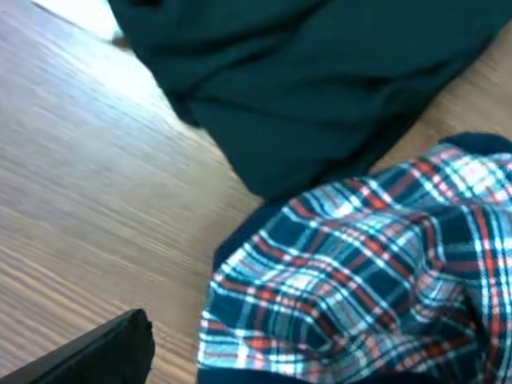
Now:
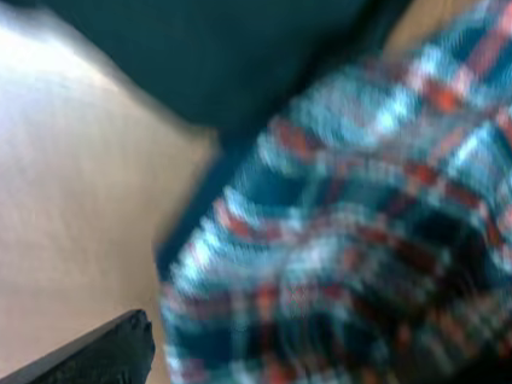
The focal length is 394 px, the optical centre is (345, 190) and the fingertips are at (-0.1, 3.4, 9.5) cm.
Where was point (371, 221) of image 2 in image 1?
[340, 267]
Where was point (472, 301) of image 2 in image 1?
[392, 334]
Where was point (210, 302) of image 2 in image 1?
[235, 291]
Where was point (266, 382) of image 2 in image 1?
[252, 350]
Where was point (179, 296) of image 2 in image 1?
[220, 282]
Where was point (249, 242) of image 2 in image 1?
[265, 262]
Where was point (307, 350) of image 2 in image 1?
[282, 337]
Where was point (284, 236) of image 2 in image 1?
[285, 264]
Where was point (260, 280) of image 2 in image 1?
[266, 287]
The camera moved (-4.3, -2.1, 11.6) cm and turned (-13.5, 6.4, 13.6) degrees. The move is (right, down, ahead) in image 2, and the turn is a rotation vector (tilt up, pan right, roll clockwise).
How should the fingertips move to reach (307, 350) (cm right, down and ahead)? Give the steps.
In image 1: (282, 337)
Lens distortion: small
With the camera's turn undone = (282, 337) rotated by (13.5, -6.4, -13.6) degrees = (266, 256)
Parallax in y = 256 − 350 = -94 px
Pixels from centre = 256 − 190 = 66 px
Depth = (focal length × move down − pixels from centre × move ahead) ÷ parallax = (394 × (-2.1) − 66 × 11.6) ÷ (-94) = (-827.4 − 765.6) ÷ (-94) = -1593 ÷ (-94) = 16.9 cm
Right of the camera = (x − centre x) × depth ÷ focal length = (307 − 345) × 16.9 ÷ 394 = -1.6 cm
Down from the camera = (y − centre y) × depth ÷ focal length = (350 − 190) × 16.9 ÷ 394 = 6.9 cm
Offset = (right, down, depth) − fingertips = (-1.6, 6.9, 16.9) − (-0.1, 3.4, 9.5) = (-1.5, 3.5, 7.4) cm
Between the fingers? no
